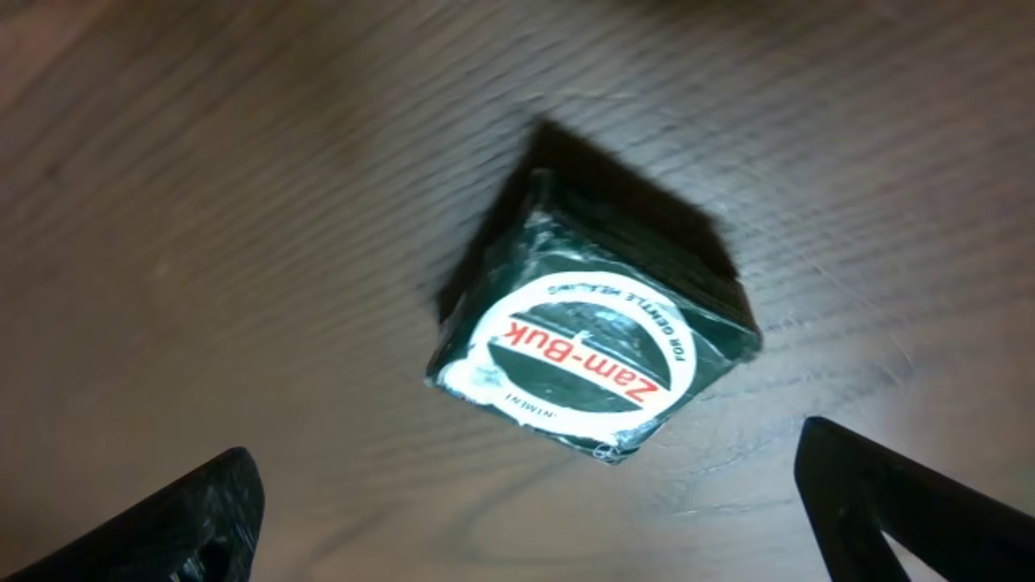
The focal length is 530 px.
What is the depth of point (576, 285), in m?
0.12
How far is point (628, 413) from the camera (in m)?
0.14
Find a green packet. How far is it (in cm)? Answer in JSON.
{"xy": [599, 325], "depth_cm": 12.3}
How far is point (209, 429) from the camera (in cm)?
20.1
